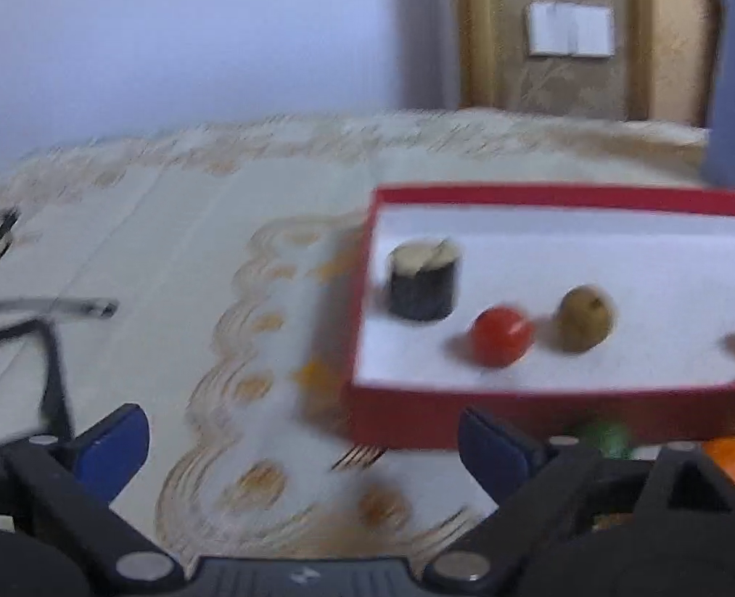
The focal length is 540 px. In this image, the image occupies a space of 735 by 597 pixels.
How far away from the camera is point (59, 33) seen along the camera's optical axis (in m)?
0.736

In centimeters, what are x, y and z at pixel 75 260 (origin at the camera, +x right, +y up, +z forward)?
(-20.5, 2.6, 34.3)

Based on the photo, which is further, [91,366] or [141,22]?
[141,22]

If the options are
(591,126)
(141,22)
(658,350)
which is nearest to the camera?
(658,350)

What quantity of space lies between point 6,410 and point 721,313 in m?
0.376

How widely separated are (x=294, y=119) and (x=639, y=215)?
444 mm

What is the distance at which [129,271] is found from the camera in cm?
32.6

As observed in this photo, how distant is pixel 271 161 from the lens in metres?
0.492

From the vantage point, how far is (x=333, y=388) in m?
0.228

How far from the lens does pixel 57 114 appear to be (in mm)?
803

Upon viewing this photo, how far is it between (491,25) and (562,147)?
0.390 m

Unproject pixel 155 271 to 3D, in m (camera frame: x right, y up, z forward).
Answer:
(-0.133, 0.017, 0.324)

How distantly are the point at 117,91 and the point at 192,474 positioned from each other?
32.83 inches

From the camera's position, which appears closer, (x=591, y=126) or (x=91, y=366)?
(x=91, y=366)

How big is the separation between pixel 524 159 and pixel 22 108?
842mm

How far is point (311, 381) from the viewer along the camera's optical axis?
0.761 feet

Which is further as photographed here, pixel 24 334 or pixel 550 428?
pixel 24 334

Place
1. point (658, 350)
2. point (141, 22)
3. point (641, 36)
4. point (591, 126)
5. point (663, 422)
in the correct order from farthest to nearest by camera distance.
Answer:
point (641, 36)
point (141, 22)
point (591, 126)
point (658, 350)
point (663, 422)

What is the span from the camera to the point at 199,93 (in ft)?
2.767

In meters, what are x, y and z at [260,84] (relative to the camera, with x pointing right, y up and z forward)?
(-0.176, 0.364, 0.858)

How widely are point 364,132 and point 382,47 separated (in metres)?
0.393

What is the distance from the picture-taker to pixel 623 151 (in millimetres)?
503

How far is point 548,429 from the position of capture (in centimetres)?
18.0
